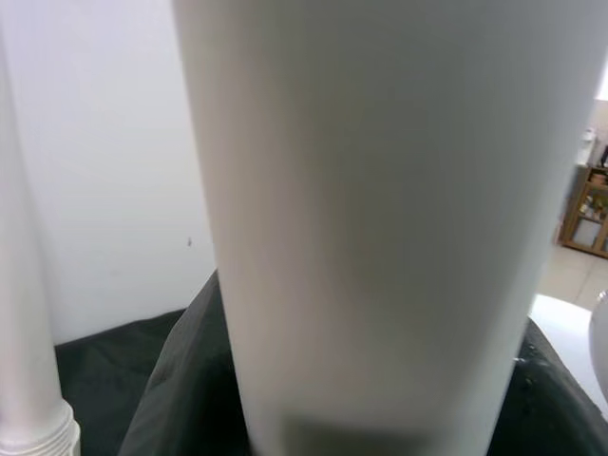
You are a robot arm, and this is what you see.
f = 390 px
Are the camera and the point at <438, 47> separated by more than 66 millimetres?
nope
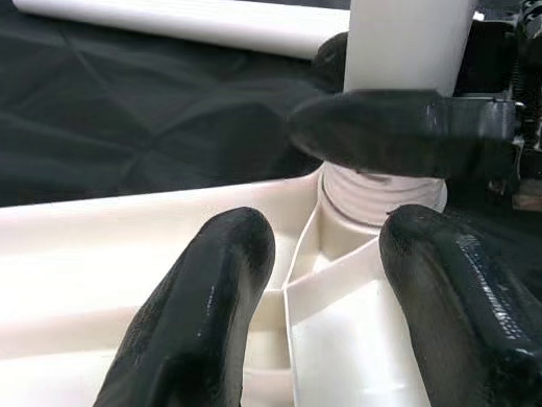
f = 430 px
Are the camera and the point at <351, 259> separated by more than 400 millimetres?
nope
